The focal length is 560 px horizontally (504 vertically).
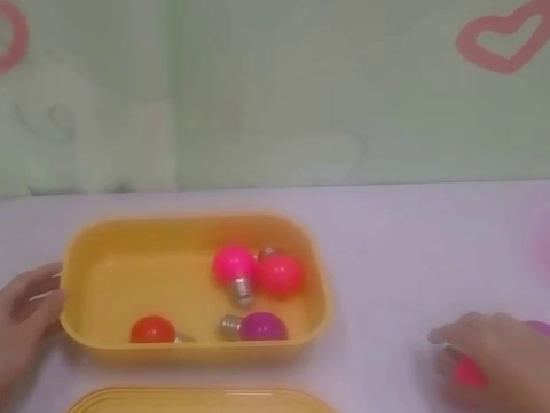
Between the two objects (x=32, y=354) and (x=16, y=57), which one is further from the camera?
(x=16, y=57)

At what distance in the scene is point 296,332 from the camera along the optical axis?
0.55 m

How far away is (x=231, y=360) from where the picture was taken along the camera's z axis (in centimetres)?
52.4

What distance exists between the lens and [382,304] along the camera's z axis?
604 millimetres

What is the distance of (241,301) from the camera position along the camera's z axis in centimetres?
56.0

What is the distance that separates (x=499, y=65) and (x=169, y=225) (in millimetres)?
364

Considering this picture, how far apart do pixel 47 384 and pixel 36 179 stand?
281mm

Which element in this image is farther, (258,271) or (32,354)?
(258,271)

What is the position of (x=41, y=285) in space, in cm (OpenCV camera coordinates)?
(-21.3, 8.2, 48.7)

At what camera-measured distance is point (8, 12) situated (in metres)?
0.49

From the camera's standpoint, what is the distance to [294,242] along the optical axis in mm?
625

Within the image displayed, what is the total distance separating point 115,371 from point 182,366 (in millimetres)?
64

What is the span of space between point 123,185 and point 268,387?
1.033 feet

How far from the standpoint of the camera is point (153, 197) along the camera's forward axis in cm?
67.3

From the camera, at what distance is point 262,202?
2.241ft

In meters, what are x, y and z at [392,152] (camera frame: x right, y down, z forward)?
(0.125, -0.067, 0.695)

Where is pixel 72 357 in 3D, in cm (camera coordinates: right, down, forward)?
(-19.1, 16.3, 51.4)

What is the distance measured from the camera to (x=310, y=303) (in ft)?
1.88

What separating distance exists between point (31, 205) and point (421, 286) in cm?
45.1

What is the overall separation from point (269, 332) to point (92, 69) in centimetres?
33.6
